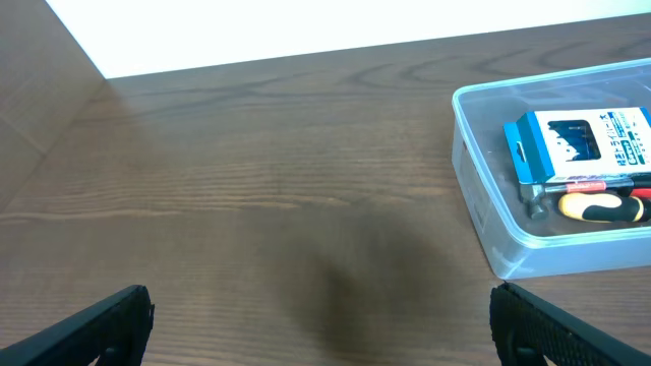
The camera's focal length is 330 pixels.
What is the distance between the camera and the yellow-and-black handle, in centimetres? 31.0 cm
how much further does the gripper need to advance to be level with the red label at (x=586, y=186)
In centimetres, please. 22.4 cm
